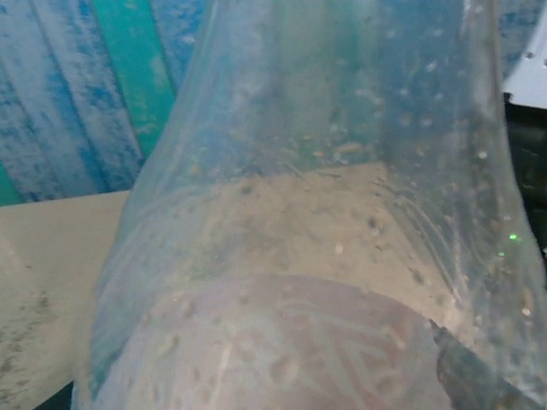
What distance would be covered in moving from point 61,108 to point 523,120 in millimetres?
633

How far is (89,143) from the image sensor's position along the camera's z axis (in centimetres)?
68.4

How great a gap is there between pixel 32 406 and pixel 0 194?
1.710 feet

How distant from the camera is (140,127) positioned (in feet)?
2.191

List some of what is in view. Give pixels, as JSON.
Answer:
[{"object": "clear bottle", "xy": [315, 263]}]

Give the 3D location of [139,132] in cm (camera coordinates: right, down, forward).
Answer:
(-21.7, -11.8, 67.2)

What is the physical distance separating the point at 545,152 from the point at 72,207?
24.10 inches

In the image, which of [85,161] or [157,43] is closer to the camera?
[157,43]

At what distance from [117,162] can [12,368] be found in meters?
0.390

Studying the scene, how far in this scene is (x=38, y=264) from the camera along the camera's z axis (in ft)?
1.695

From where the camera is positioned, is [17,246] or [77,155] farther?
[77,155]

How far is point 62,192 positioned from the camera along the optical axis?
73.4 cm

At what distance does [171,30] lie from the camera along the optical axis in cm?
58.9

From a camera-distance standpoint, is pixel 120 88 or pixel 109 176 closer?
pixel 120 88

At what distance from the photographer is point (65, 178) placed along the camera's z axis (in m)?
0.718

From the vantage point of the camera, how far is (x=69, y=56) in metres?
0.611

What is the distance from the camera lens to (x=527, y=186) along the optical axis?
13.07 inches

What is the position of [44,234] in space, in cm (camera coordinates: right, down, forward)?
(-31.6, 4.0, 57.8)
